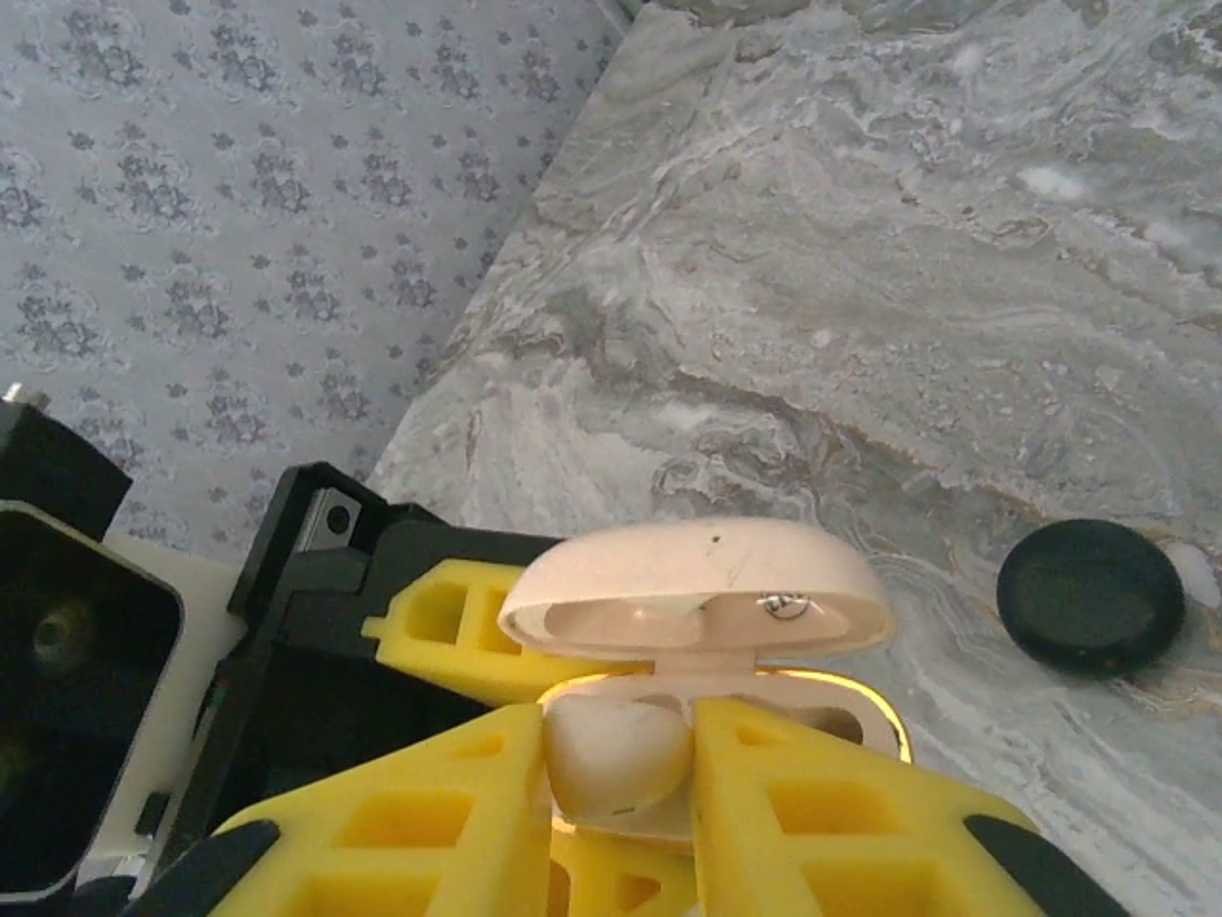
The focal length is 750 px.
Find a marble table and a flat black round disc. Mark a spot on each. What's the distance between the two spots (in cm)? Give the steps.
Marble table: pixel (917, 287), depth ≈ 33.8 cm
Flat black round disc: pixel (1093, 595), depth ≈ 22.0 cm
Difference across the image ≈ 11.8 cm
Depth difference = 33.8 − 22.0 = 11.8 cm
Straight-line distance = √(difference across the image² + depth difference²) = √(11.8² + 11.8²) = 16.7 cm
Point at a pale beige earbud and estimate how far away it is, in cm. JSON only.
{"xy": [613, 753], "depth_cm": 8.3}
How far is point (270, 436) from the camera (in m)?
0.597
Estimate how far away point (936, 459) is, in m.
0.294
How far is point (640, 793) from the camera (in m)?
0.084
